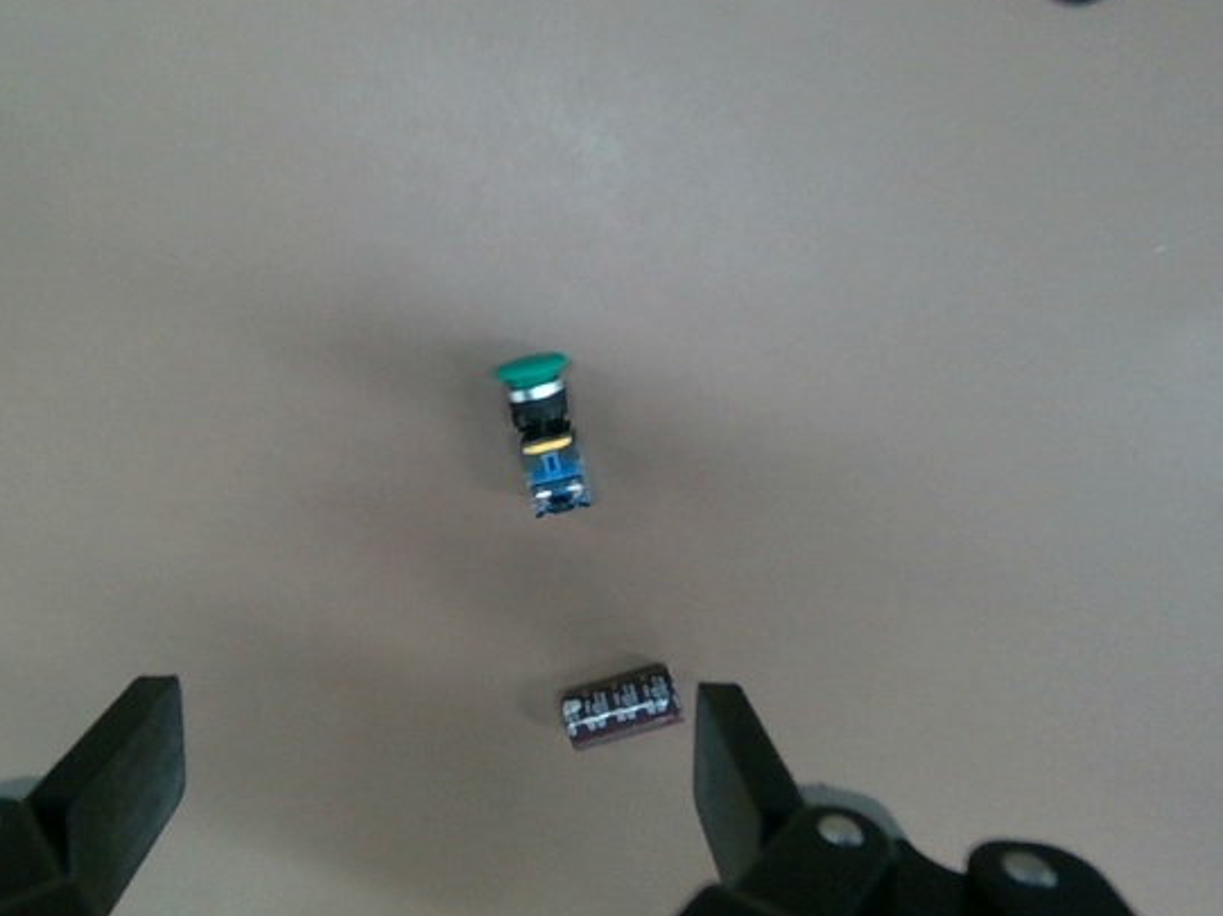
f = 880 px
Question: Is the cylinder narrow enough to fit between fingers with a 2 inches opening?
a: Yes
b: No
Answer: a

Question: Which way, up or down in the image, would the cylinder have to slide to end up at the button?
a: down
b: up
Answer: b

